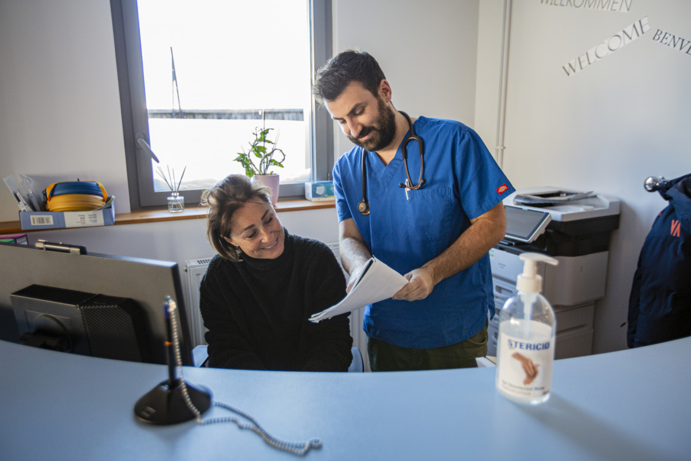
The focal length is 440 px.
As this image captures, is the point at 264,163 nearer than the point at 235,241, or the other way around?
the point at 235,241

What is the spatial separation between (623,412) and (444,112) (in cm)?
255

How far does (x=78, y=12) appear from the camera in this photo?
81.0 inches

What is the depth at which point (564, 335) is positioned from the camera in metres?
2.35

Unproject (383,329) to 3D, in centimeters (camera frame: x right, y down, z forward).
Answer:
(13, 33, 146)

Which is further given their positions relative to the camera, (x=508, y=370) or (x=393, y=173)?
(x=393, y=173)

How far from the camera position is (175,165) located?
2484mm

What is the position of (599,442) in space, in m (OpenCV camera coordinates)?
(0.38, 0.32, 0.66)

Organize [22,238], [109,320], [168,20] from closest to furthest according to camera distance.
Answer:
[109,320], [22,238], [168,20]

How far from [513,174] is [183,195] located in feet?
6.94

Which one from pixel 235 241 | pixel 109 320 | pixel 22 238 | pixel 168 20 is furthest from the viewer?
pixel 168 20

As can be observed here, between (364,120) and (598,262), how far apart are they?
163 cm

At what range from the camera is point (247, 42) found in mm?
2525

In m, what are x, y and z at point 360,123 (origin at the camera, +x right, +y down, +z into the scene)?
(0.05, -0.33, 1.35)

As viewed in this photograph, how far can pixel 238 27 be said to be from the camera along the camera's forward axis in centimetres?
249

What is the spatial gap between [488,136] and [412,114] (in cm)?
56

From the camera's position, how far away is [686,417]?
715mm

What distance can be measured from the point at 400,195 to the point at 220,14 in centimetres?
174

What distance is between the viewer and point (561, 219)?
2037 millimetres

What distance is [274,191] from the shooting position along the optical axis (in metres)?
2.43

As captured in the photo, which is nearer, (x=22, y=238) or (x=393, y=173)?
(x=393, y=173)

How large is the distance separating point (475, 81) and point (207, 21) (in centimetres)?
181

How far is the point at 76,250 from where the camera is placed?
36.1 inches
